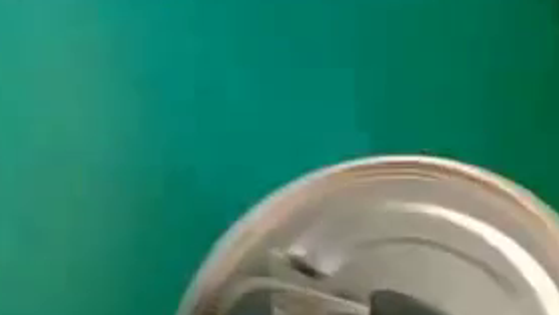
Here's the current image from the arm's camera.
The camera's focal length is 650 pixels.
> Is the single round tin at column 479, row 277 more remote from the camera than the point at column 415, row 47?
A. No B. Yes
A
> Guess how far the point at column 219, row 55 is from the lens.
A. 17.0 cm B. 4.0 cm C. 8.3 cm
A
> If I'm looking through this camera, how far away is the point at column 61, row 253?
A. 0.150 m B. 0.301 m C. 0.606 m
A
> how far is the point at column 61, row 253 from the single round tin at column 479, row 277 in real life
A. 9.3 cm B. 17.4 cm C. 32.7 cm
A
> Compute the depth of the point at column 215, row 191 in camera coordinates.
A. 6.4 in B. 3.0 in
A
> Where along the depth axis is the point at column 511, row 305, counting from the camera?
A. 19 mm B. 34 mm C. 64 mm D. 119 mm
D
